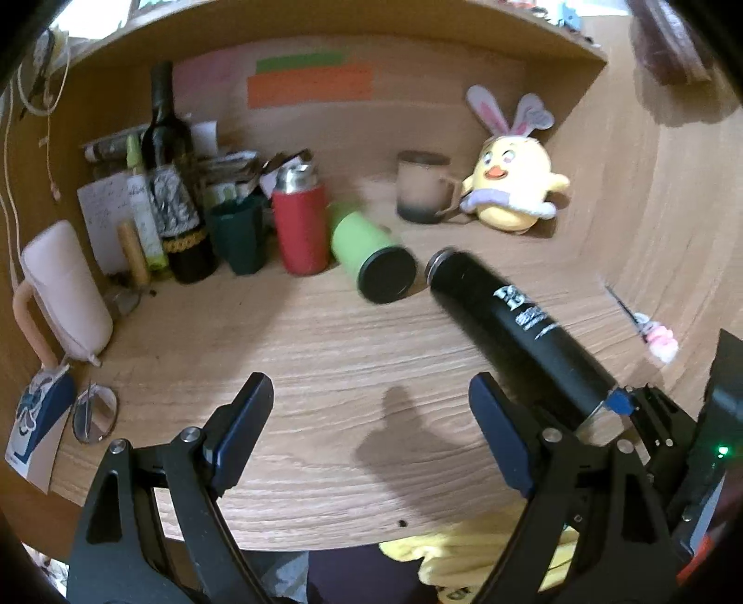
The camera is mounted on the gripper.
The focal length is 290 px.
Which object is physically narrower, the dark green cup or the yellow plush chick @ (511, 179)? Answer: dark green cup
State whether the green tumbler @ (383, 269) lies to the right or left of the yellow plush chick as seen in the image. Answer: left
Does the green tumbler come in narrower than 2.5 centimetres? Yes or no? Answer: No
To get to the yellow plush chick in this view, which way must the dark green cup slide, left or right? Answer: right
Can you confirm whether the red flask is narrower than 10 centimetres? Yes or no? Answer: Yes
Which direction, right or left, gets the yellow plush chick over to the red flask? Answer: left
Which way along the image's horizontal axis does the dark green cup need to go to meet the brown mug? Reply with left or right. Answer: right
